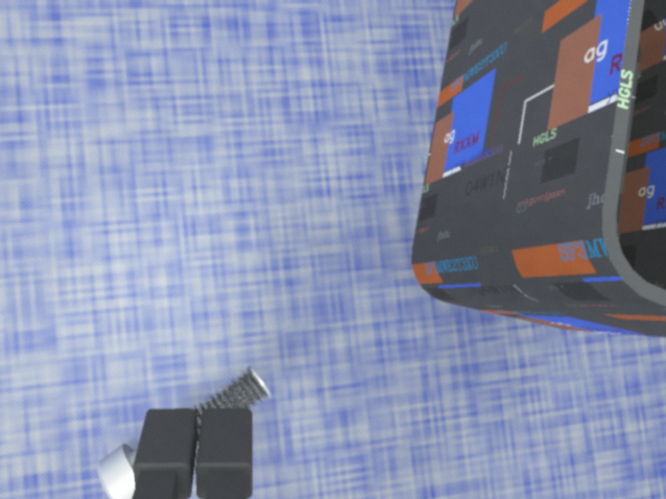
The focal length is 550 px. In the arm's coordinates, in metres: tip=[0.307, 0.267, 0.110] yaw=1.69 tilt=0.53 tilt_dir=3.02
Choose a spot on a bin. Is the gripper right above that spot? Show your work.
Bin: pixel (562, 163)
Spot straight below the gripper: (194, 399)
Offset right in the picture ~ 0.063 m
Offset up in the picture ~ 0.051 m
Picture right, in the arm's axes = (cos(yaw), sin(yaw)) = (cos(1.69), sin(1.69)) = (-0.119, 0.993)
Picture up, in the arm's axes = (-sin(yaw), cos(yaw)) = (-0.993, -0.119)
Move = offset right * picture right + offset up * picture up = 0.063 * (-0.119, 0.993) + 0.051 * (-0.993, -0.119) = (-0.058, 0.056) m
Goal = tip + move = (0.307, 0.267) + (-0.058, 0.056) = (0.249, 0.323) m
Distance to move = sqrt((-0.058)**2 + 0.056**2) = 0.081 m
Lined up (within 0.02 m)? 0.081 >= 0.02, so no
